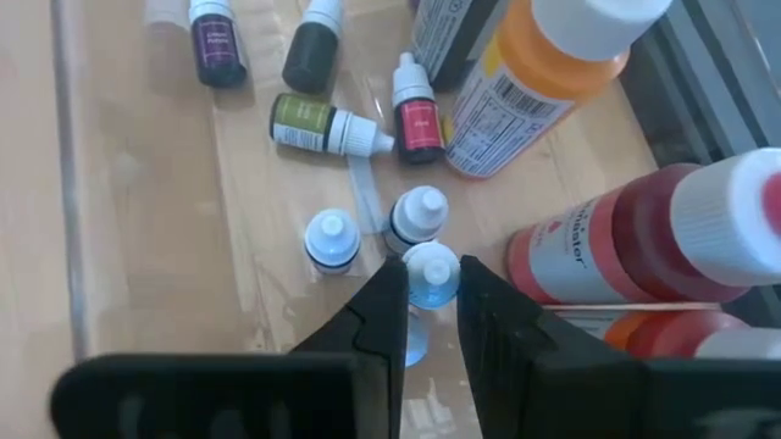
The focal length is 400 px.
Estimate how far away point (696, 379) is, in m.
0.04
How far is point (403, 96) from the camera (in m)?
0.16
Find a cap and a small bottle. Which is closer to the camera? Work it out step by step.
Cap: at (725, 209), depth ≈ 8.0 cm
Small bottle: at (313, 127), depth ≈ 15.6 cm
Compare the depths: 8.0 < 15.6
Answer: cap
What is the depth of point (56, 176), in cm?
15.3
